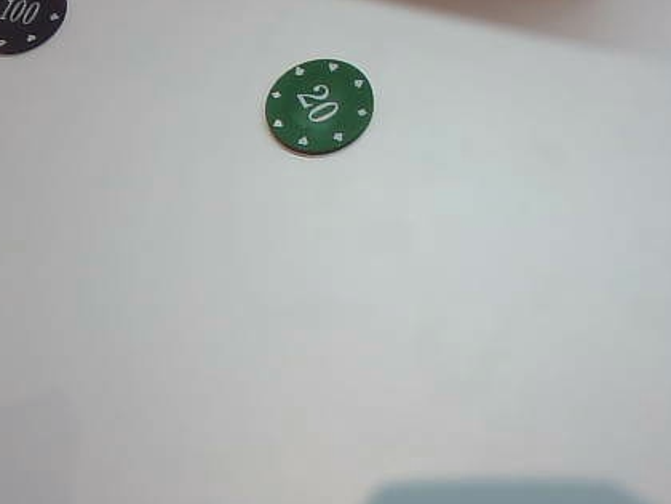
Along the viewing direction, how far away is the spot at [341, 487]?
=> About 20.7 cm
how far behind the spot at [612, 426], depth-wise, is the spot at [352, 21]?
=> About 7.1 cm
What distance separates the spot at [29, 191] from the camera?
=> About 26.4 cm
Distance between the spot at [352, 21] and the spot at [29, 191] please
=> About 13.3 cm
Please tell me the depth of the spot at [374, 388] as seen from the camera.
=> About 21.8 cm
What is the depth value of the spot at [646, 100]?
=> About 24.4 cm
